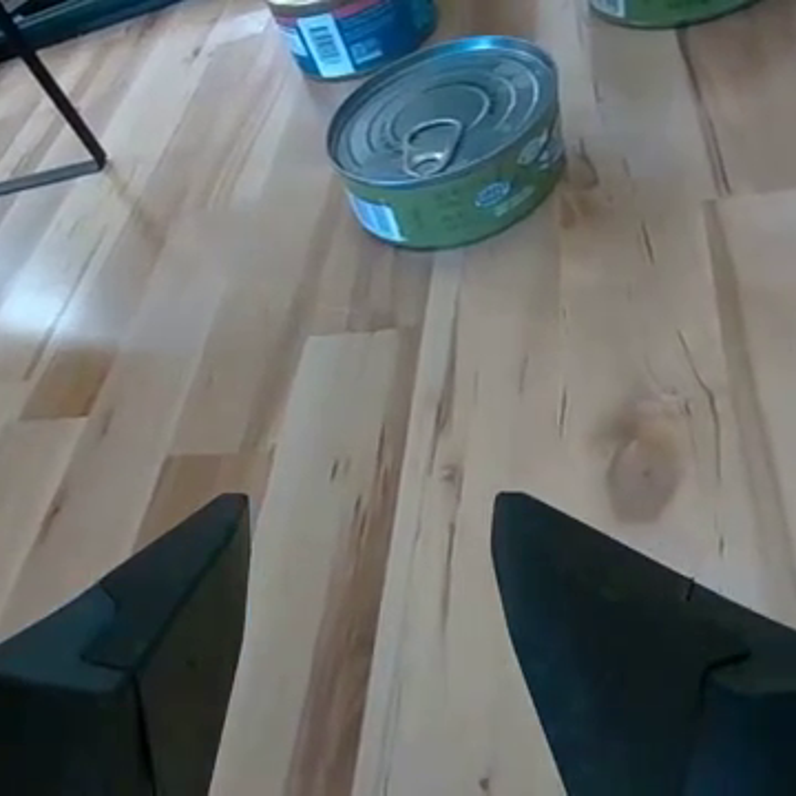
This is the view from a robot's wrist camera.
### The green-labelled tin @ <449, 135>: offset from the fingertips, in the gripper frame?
right 1.4 in, up 2.3 in, forward 6.7 in

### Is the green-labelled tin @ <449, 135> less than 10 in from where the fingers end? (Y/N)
Y

